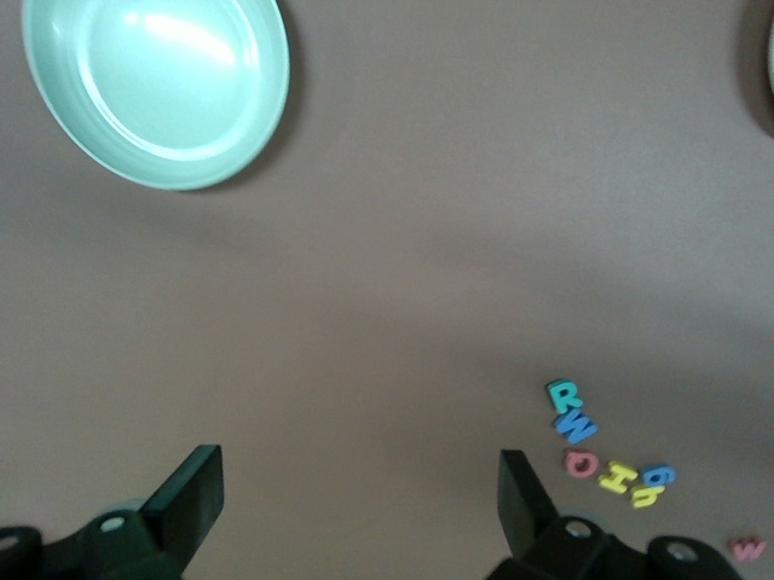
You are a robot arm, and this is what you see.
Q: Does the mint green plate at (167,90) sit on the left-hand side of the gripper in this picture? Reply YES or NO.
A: YES
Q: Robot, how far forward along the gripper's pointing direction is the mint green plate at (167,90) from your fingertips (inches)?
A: 9.4
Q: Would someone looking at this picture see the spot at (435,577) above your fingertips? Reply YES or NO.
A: NO
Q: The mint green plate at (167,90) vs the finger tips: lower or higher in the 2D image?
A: higher
